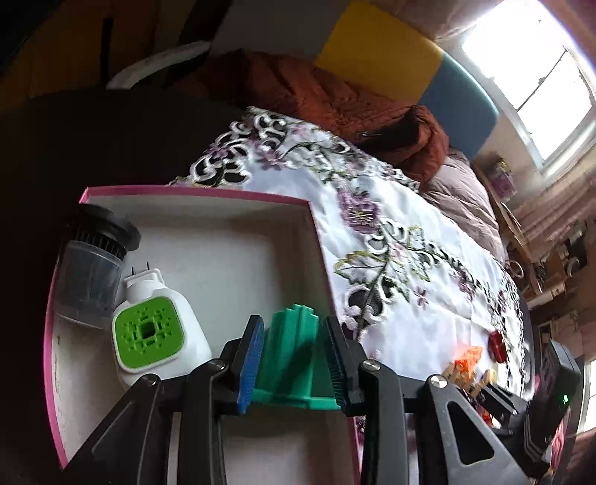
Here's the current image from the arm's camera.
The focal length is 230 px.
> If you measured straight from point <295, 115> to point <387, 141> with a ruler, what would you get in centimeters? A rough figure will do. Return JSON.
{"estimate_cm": 23}
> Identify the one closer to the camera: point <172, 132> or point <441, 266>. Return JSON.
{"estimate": "point <172, 132>"}
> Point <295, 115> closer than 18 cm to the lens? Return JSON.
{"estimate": false}
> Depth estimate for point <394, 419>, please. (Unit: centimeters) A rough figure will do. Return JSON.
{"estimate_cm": 5}
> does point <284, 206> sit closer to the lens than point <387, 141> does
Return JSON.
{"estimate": true}
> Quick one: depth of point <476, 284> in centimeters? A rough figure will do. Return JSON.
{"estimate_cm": 31}
